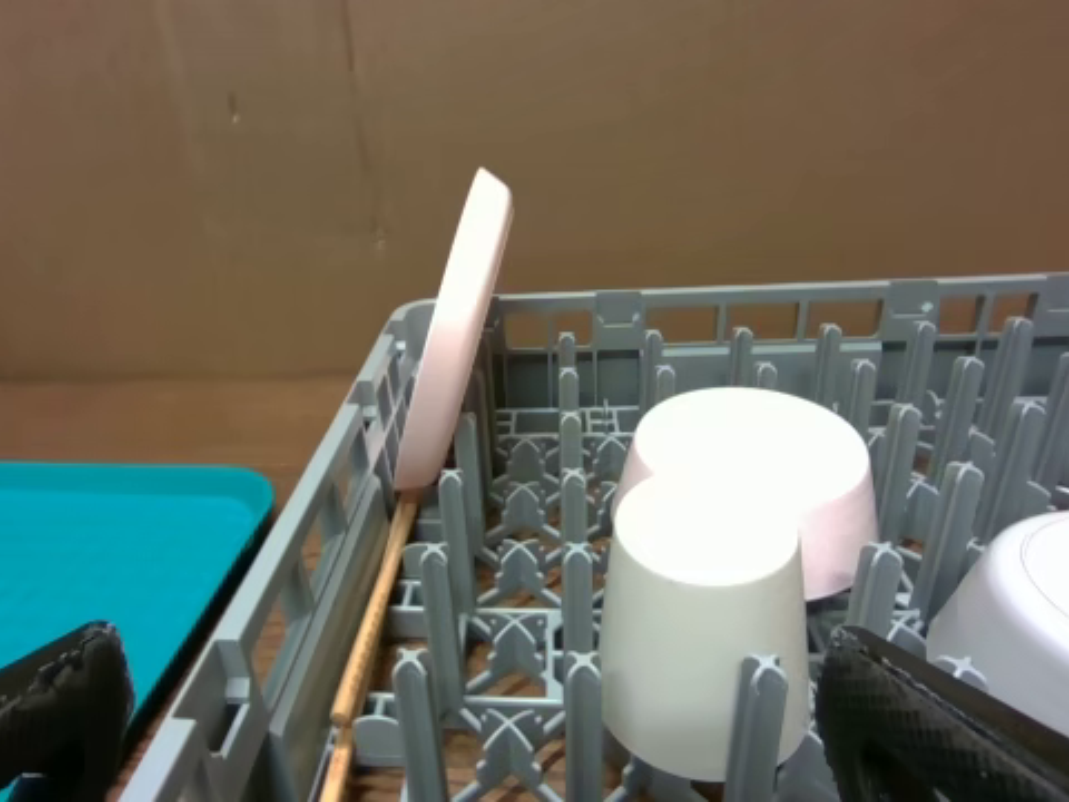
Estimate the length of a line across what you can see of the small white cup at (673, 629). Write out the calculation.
Actual size ≈ 6.4 cm
Edge pixels: (602, 629), (805, 629)
Apparent size = 805 − 602 = 203 px
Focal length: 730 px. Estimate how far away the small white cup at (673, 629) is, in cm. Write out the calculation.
Distance from the camera = focal length × actual size ÷ apparent size = 730 × 6.4 ÷ 203 = 23.0 cm
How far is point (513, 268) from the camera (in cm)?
60.4
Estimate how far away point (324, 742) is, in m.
0.27
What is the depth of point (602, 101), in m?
0.54
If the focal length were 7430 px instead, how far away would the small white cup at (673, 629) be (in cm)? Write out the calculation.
Distance from the camera = focal length × actual size ÷ apparent size = 7430 × 6.4 ÷ 203 = 234.2 cm
